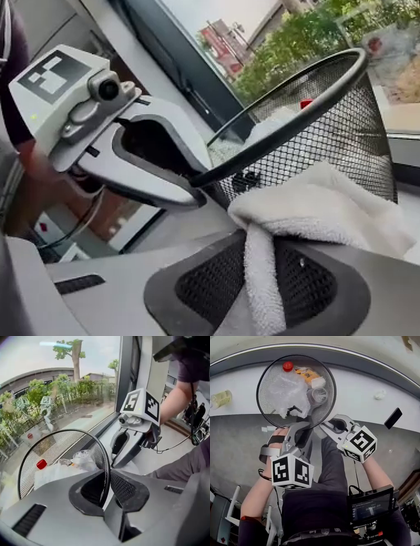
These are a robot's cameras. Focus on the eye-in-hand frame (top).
Estimate the distance from the camera to pixel (153,225). Measure in mm. Digits only.
2793

Hey, which is nearer the camera, pixel (145,112) or pixel (128,180)?
pixel (128,180)

Would you say pixel (146,49) lies more than 600 mm from where the camera is?
Yes.

In this image, which is closer: pixel (189,62) or pixel (228,279)?
pixel (228,279)

Camera distance of pixel (164,4)? Measure in mm. Digits only.
575

